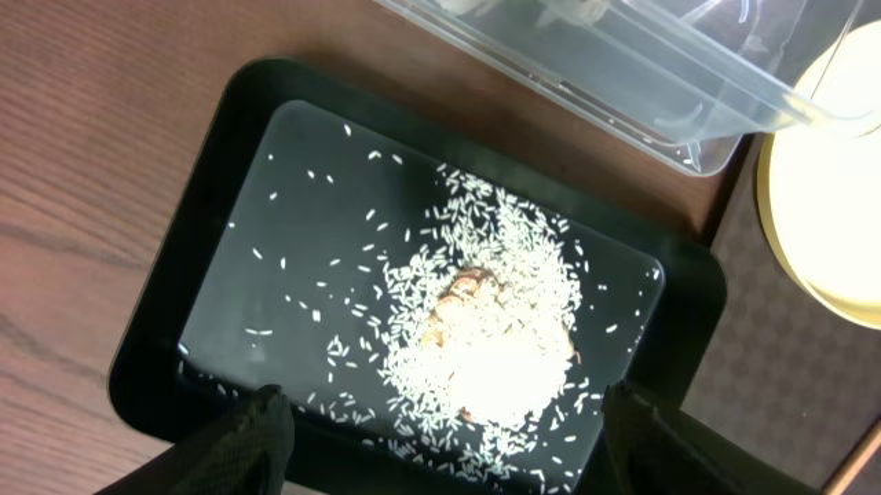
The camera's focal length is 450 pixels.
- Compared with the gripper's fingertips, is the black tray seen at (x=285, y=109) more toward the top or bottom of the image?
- The black tray seen at (x=285, y=109) is closer to the top edge than the gripper's fingertips.
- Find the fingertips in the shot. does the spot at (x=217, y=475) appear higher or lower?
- In the shot, the spot at (x=217, y=475) appears lower than the fingertips.
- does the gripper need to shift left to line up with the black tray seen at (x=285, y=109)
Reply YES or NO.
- YES
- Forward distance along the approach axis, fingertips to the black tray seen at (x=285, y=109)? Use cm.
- It's 17.6cm.
